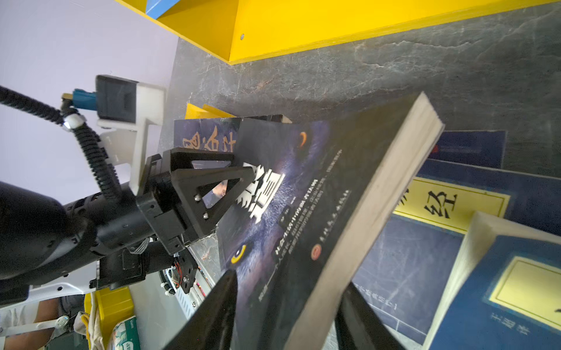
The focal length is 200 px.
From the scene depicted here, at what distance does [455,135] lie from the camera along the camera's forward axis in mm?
142

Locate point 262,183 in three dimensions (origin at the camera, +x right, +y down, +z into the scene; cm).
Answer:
(-1.9, 1.3, 18.2)

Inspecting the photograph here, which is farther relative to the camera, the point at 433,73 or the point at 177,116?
the point at 177,116

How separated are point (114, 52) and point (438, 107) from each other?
72.2 cm

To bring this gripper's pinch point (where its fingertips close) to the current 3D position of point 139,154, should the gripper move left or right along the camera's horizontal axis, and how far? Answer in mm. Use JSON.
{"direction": "left", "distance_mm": 118}

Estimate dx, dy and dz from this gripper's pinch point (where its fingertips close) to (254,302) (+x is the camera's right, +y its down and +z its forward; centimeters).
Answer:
(-1.4, 1.4, 0.6)

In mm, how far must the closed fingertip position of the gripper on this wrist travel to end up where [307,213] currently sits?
33

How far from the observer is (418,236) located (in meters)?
0.15

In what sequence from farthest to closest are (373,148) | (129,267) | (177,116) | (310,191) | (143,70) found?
1. (143,70)
2. (177,116)
3. (129,267)
4. (310,191)
5. (373,148)

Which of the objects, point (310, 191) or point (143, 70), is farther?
point (143, 70)

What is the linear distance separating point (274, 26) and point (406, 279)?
332mm

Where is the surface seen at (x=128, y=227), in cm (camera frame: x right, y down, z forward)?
(-14.4, 5.1, 18.2)

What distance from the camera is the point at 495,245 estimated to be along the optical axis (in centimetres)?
10.1

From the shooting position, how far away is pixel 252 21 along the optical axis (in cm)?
32.9

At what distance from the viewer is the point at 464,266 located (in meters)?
0.12

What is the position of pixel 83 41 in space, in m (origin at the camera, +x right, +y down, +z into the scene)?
(-0.490, -0.291, 0.480)

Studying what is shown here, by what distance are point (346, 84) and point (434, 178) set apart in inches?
5.32

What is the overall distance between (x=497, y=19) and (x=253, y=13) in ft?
1.02

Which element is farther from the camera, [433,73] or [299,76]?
[299,76]

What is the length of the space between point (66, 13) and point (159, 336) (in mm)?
765

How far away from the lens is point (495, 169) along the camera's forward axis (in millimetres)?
123

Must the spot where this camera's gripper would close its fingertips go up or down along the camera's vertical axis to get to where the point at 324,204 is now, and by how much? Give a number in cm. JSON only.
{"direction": "up", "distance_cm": 3.4}

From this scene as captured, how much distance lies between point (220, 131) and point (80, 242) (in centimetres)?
17.8

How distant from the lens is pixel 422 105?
84 millimetres

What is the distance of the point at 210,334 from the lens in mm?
62

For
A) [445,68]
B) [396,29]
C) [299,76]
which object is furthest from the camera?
[299,76]

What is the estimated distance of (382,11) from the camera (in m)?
0.20
